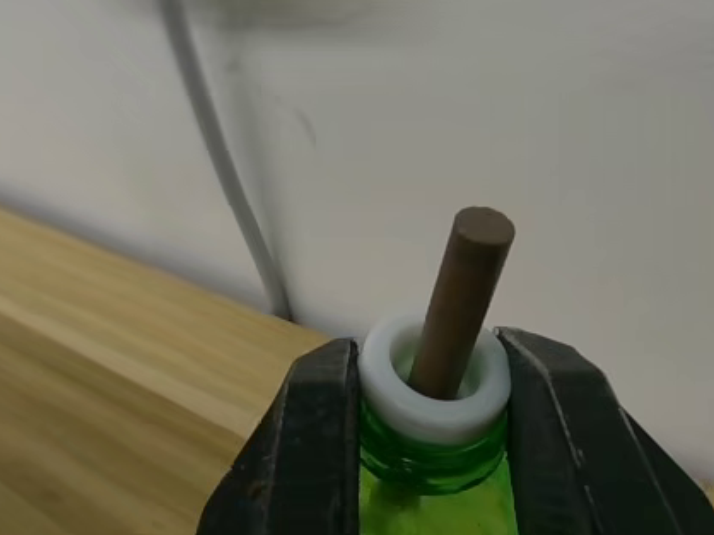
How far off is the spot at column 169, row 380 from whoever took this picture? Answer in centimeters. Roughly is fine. 29 centimeters
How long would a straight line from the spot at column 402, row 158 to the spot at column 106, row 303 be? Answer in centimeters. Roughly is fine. 17 centimeters
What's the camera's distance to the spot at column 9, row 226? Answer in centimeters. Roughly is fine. 39 centimeters
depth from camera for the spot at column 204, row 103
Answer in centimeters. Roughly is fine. 31 centimeters
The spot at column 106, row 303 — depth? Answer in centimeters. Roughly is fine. 33 centimeters
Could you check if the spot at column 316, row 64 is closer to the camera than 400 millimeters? Yep
